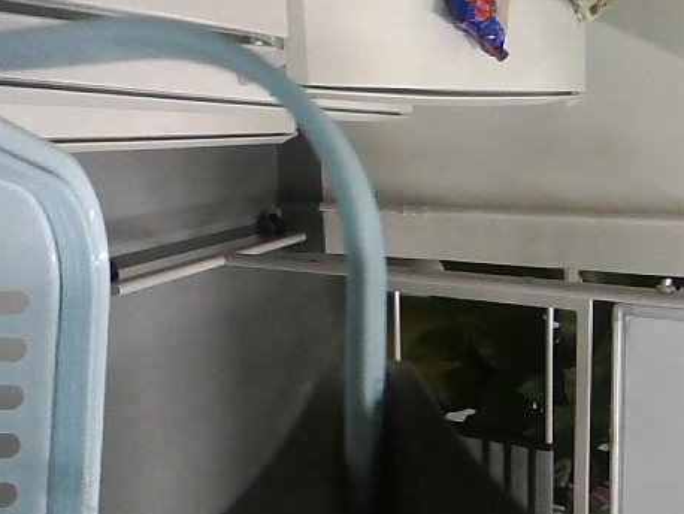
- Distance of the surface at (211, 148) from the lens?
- 143.9 centimetres
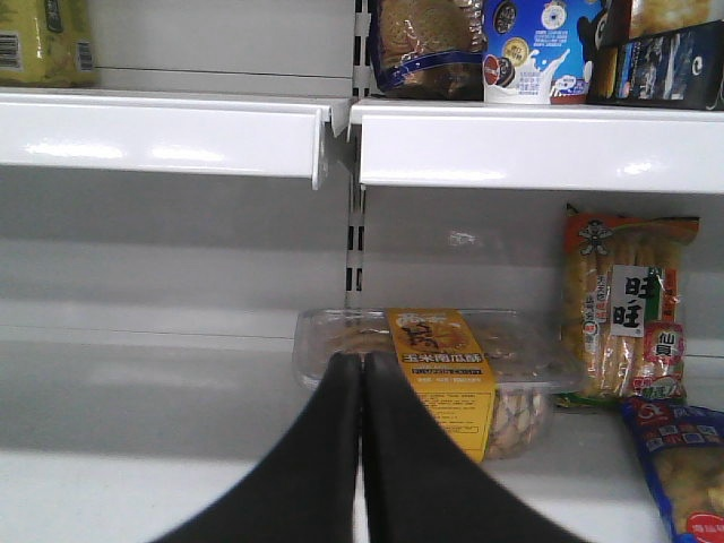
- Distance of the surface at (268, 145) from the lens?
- 24.7 centimetres
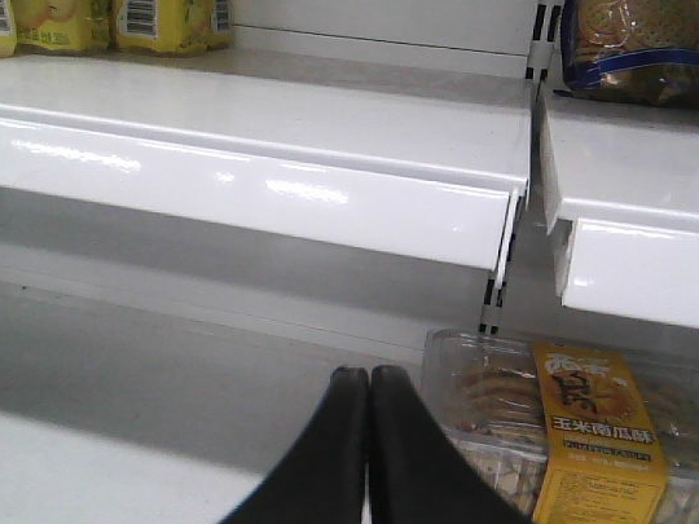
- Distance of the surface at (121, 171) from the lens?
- 25.9 centimetres
